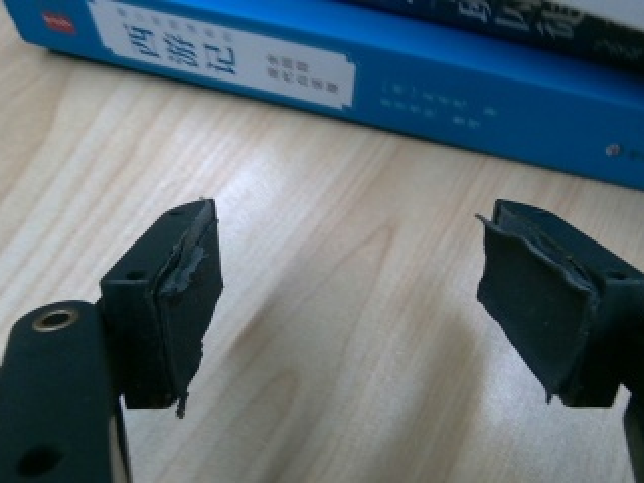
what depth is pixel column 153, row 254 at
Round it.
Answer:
About 3 inches
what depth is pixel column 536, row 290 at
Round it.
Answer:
About 3 inches
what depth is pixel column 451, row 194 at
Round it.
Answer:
About 5 inches
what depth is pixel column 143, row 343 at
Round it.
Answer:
About 3 inches
